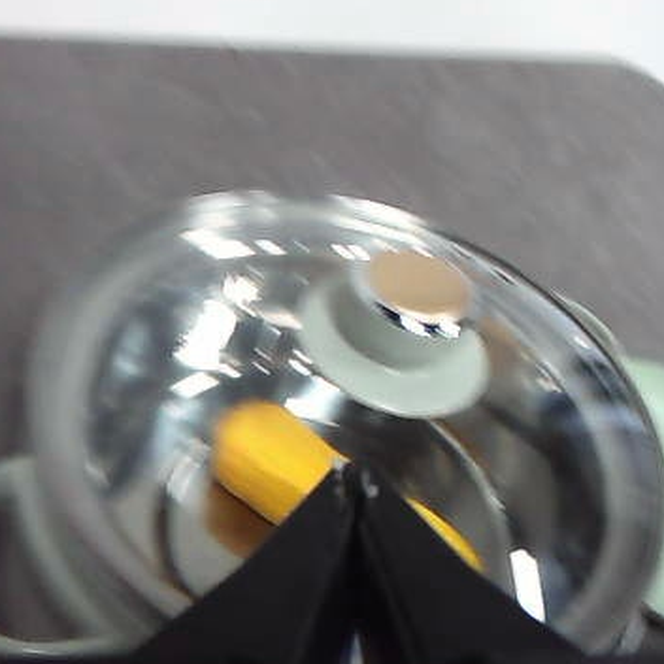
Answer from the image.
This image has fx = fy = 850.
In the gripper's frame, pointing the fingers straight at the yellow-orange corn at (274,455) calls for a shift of 1.3 inches to the left and 4.0 inches down.
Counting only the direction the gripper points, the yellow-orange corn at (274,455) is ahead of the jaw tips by 7.5 inches.
